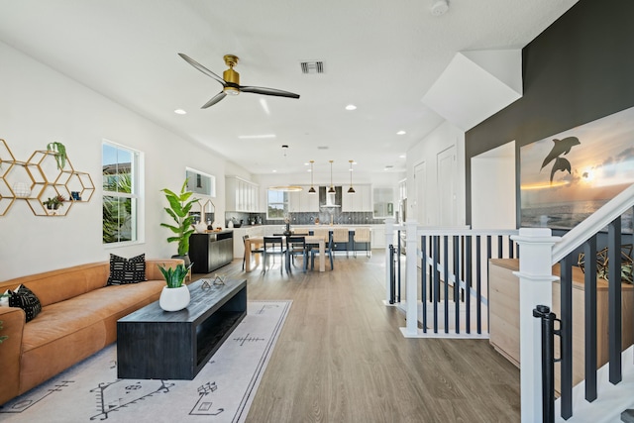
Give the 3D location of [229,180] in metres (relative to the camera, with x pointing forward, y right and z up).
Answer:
(8.52, -2.54, 0.89)

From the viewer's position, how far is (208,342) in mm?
2672

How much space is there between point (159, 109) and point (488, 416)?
16.9 feet

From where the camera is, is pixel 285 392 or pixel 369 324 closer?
pixel 285 392

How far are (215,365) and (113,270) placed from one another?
208 cm

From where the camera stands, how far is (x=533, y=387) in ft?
4.36

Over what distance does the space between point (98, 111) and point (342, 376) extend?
4383 millimetres

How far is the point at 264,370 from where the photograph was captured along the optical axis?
2.34 meters

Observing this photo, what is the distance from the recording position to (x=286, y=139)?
242 inches

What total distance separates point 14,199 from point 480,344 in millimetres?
4727

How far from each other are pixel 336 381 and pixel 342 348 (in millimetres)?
562

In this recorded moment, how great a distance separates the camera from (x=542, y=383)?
51.4 inches

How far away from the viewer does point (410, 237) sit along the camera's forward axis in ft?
9.77

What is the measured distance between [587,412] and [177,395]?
7.62 feet

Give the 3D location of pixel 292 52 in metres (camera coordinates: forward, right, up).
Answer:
(2.96, -0.24, 1.59)

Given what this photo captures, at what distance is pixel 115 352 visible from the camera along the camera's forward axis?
2693 millimetres

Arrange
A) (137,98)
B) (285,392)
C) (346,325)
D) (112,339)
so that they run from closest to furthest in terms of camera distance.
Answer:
(285,392) < (112,339) < (346,325) < (137,98)

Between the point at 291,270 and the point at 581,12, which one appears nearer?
the point at 581,12

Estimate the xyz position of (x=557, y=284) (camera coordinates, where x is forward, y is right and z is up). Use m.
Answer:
(1.98, 1.62, -0.49)

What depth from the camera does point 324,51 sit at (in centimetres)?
293

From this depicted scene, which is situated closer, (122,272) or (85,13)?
(85,13)

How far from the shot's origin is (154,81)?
11.6 feet

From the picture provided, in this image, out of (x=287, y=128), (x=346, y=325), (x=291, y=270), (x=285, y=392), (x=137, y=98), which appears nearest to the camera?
(x=285, y=392)
